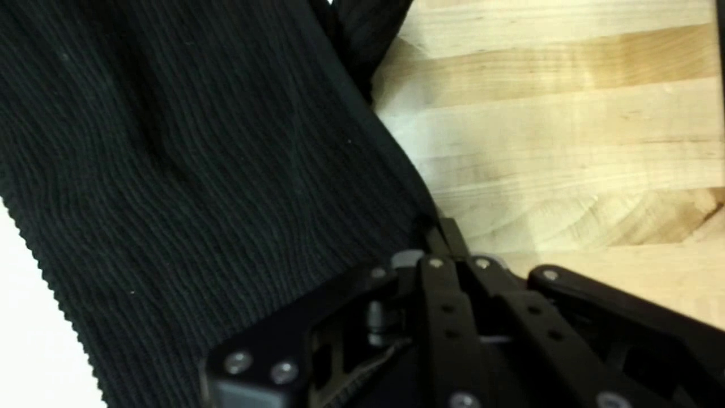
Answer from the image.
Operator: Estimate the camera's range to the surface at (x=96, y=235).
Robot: It's roughly 0.236 metres from the lens.
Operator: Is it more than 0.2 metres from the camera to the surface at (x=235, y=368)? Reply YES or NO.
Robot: NO.
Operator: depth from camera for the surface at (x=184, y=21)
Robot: Maybe 0.228 metres.
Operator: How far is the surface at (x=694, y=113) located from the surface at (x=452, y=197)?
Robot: Close to 0.121 metres.
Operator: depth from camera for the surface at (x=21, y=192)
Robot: Roughly 0.244 metres.
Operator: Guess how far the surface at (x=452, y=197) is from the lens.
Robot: The surface at (x=452, y=197) sits about 0.223 metres away.
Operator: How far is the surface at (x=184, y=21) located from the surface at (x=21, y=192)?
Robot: Somewhere around 0.140 metres.
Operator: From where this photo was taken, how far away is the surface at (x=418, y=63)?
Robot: I'd say 0.225 metres.
